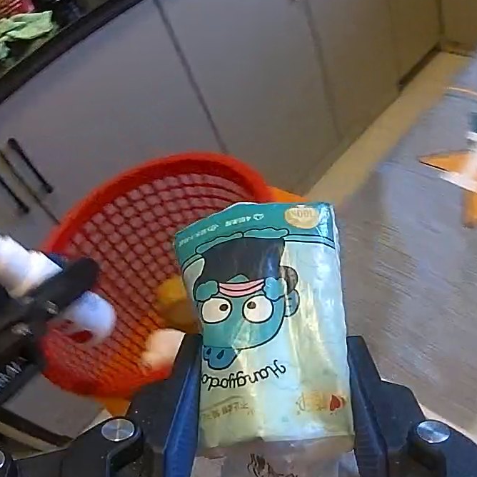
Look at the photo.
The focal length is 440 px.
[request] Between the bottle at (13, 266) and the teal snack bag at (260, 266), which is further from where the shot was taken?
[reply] bottle
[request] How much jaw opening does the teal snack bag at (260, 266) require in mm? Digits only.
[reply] 37
